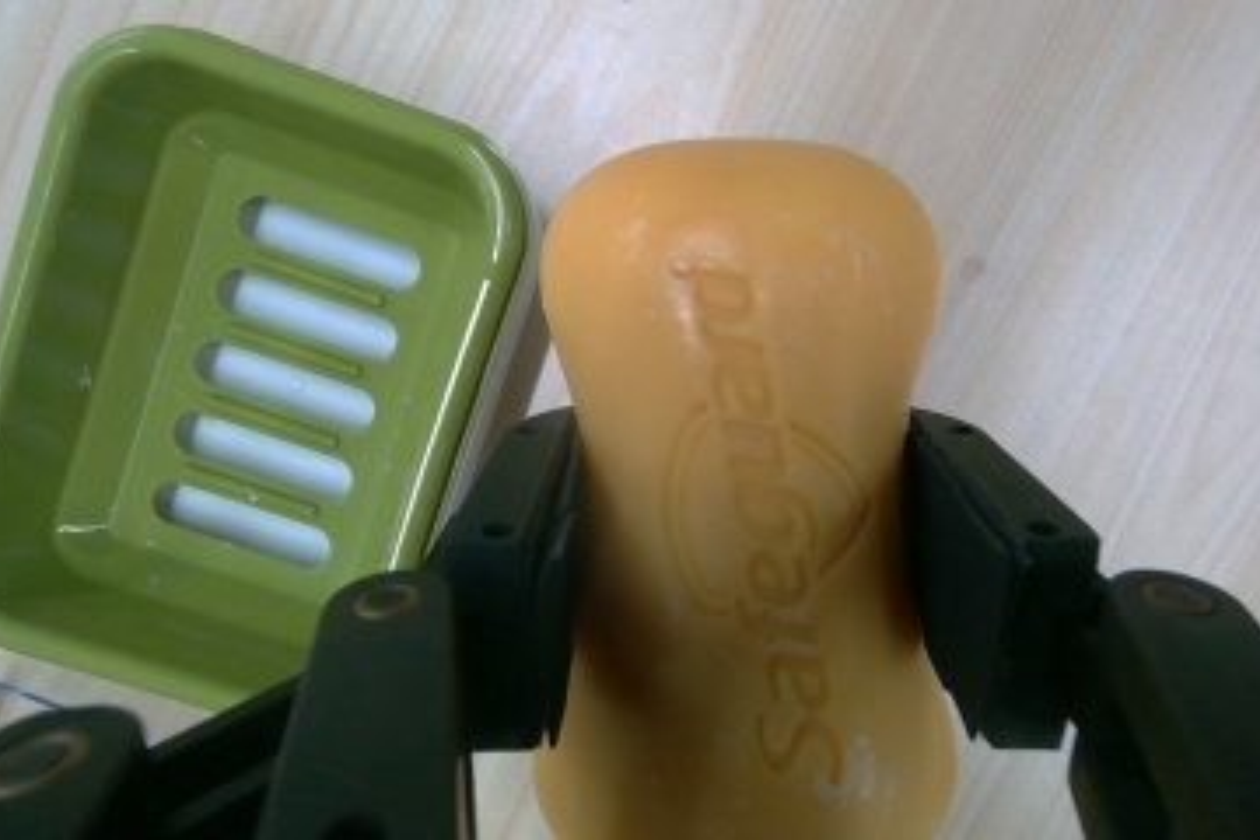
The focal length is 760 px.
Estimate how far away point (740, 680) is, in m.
0.081
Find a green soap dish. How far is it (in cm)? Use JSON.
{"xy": [271, 285], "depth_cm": 17.7}
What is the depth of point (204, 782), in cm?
6.2
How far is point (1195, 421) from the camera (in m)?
0.194
